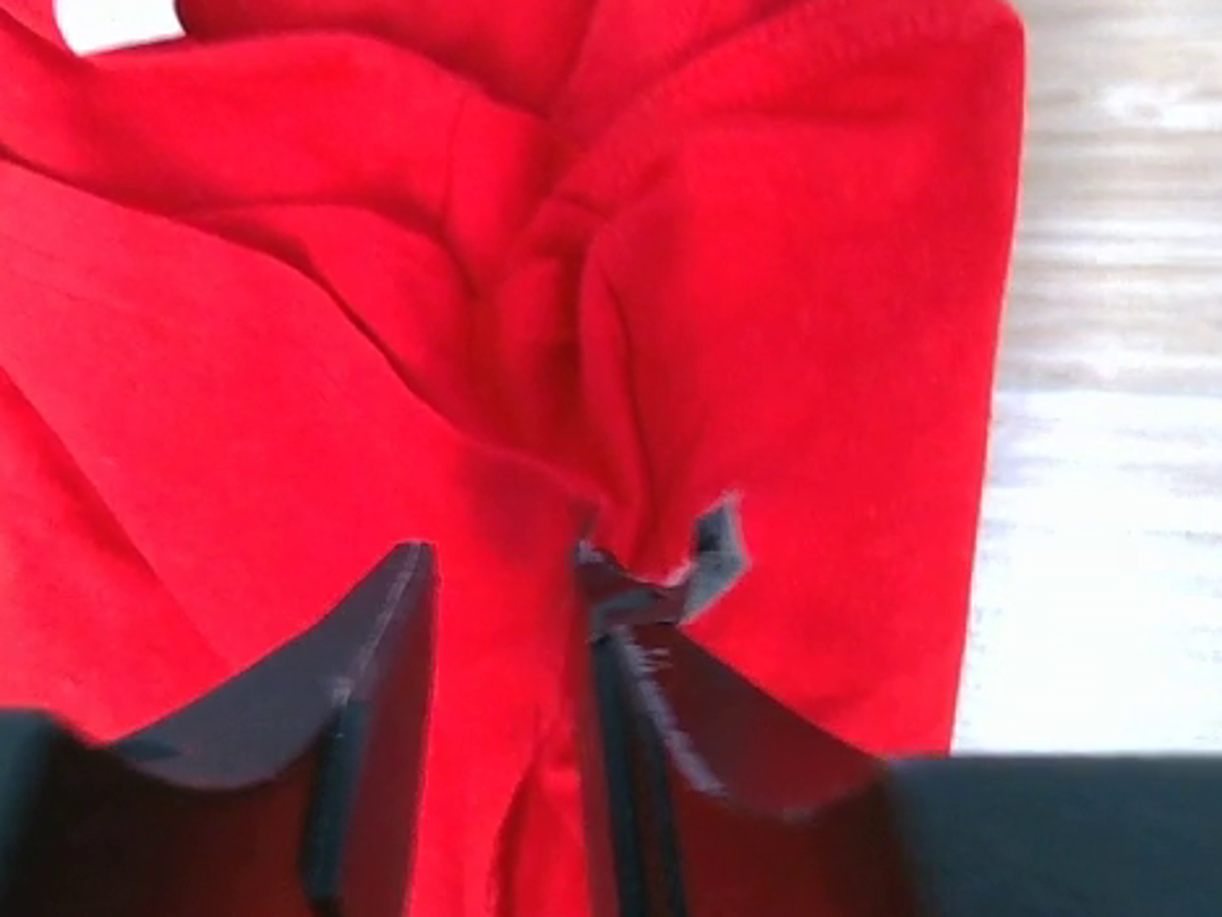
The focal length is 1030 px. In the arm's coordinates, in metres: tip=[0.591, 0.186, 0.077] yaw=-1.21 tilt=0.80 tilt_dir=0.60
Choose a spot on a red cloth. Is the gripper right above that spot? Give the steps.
Red cloth: pixel (567, 199)
Going straight down, the gripper lands at: (531, 539)
Error right in the image ≈ 0.004 m
Error up in the image ≈ 0.057 m
Image right, in the arm's axes = (cos(yaw), sin(yaw)) = (cos(-1.21), sin(-1.21)) = (0.353, -0.936)
Image up, in the arm's axes = (-sin(yaw), cos(yaw)) = (0.936, 0.353)
Move = error right × image right + error up × image up = 0.004 × (0.353, -0.936) + 0.057 × (0.936, 0.353) = (0.055, 0.016) m
Target = tip + move = (0.591, 0.186) + (0.055, 0.016) = (0.646, 0.202) m
Length of the move = √(0.055² + 0.016²) = 0.057 m
Lined up (within 0.02 m)? 0.057 ≥ 0.02, so no
